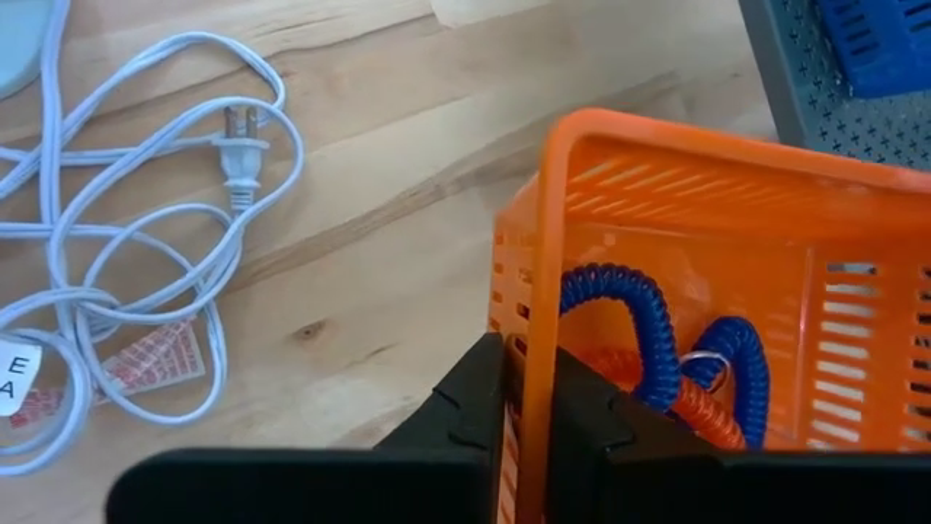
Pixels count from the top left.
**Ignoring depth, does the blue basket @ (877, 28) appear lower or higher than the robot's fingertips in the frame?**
higher

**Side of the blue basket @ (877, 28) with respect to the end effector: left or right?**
right

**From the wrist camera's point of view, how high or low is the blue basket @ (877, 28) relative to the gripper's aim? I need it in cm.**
8.4 up

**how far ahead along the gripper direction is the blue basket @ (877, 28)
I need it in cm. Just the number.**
13.6

